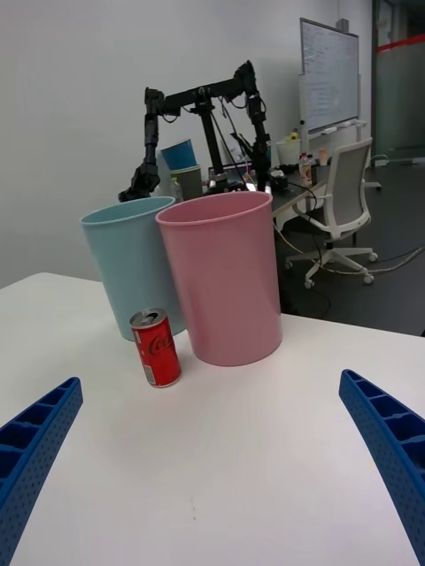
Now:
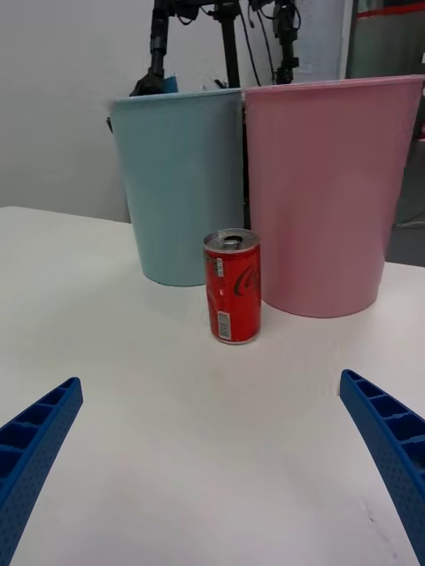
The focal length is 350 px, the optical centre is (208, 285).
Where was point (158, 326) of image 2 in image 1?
[115, 374]
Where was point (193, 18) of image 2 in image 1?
[178, 114]
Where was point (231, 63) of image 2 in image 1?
[211, 145]
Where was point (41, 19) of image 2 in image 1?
[75, 114]
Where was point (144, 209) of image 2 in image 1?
[110, 289]
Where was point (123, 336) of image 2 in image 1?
[91, 381]
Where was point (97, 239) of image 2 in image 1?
[98, 302]
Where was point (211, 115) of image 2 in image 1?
[143, 228]
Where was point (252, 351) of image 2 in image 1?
[170, 392]
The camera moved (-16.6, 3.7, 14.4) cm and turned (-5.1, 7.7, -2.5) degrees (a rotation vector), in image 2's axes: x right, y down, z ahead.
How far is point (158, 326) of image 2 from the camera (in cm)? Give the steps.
Same point in image 1: (115, 374)
Lens distortion: small
Corrected for the turn = (115, 374) rotated by (5.1, -7.7, 2.5) degrees = (61, 340)
Disparity in x = 61 - 158 = -97 px
Pixels from centre = 61 - 208 = -147 px
Depth = (focal length * move right - pixels from centre * move ahead) / disparity = (350 * (-16.6) - (-147) * 14.4) / (-97) = (-5810 - (-2116.8)) / (-97) = -3693.2 / (-97) = 38.1 cm
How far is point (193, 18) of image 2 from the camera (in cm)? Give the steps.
Same point in image 1: (178, 114)
Lens distortion: too large to triangulate
Depth ~ 81.7 cm
